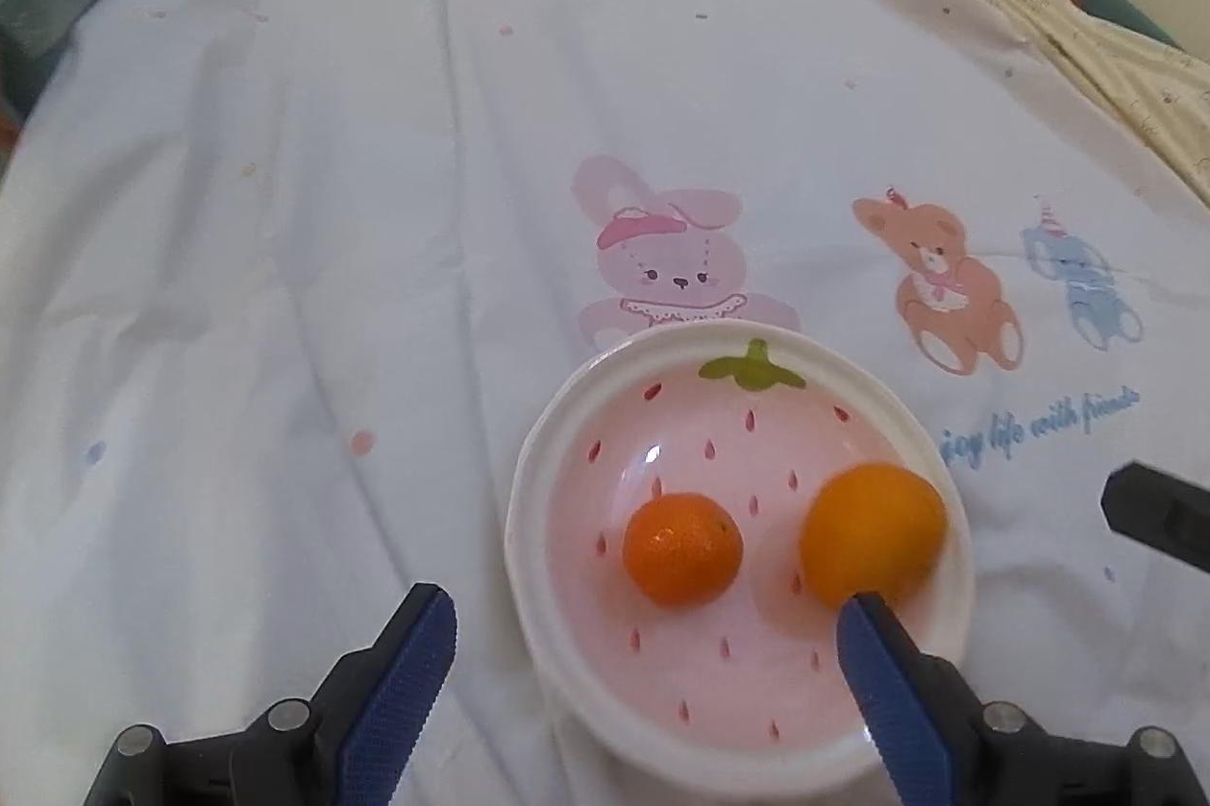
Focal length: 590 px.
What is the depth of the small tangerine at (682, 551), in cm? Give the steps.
Actual size ≈ 4.2 cm
Opposite edges: (682, 494), (682, 608)
Apparent size = 608 − 494 = 114 px
Depth = focal length × actual size ÷ apparent size = 590 × 4.2 ÷ 114 = 21.7 cm
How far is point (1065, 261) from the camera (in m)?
0.366
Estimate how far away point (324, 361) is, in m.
0.223
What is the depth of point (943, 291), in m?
0.319
